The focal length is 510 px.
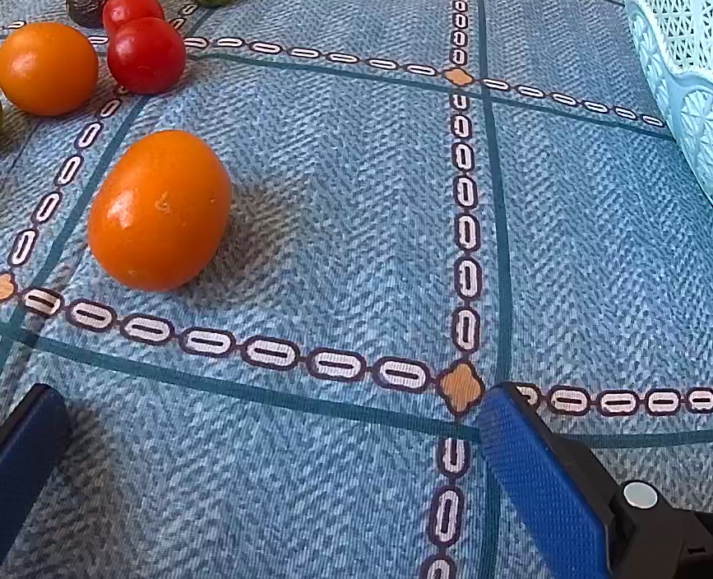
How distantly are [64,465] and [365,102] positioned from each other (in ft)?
0.50

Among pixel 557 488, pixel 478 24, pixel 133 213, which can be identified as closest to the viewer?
pixel 557 488

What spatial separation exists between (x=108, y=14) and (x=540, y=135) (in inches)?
7.01

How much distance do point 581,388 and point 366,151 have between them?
0.322 feet

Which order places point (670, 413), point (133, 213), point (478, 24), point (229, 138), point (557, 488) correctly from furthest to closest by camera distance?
1. point (478, 24)
2. point (229, 138)
3. point (670, 413)
4. point (133, 213)
5. point (557, 488)

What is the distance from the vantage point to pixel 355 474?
0.353ft

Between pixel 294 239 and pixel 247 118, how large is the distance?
5.6cm

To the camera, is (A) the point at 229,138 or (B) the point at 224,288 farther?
(A) the point at 229,138

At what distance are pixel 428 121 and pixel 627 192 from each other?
8.0cm

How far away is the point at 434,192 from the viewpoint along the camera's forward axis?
0.15 metres

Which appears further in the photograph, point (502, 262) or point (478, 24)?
point (478, 24)

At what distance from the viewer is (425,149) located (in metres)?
0.17

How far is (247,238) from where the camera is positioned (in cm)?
13.7

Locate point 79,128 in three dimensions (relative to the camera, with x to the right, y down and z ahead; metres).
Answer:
(-0.096, -0.056, 0.151)

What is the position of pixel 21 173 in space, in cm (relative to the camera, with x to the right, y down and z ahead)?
(-11.2, -3.8, 14.0)

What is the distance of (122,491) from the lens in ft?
0.32

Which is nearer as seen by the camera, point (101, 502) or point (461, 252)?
point (101, 502)

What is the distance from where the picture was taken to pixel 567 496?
0.08m

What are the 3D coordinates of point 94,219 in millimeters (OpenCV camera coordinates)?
(-61, -16, 106)

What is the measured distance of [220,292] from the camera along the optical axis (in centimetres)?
12.8

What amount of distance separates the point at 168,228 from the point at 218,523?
0.214 ft

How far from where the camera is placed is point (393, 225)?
0.479ft

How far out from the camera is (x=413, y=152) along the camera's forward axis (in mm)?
164
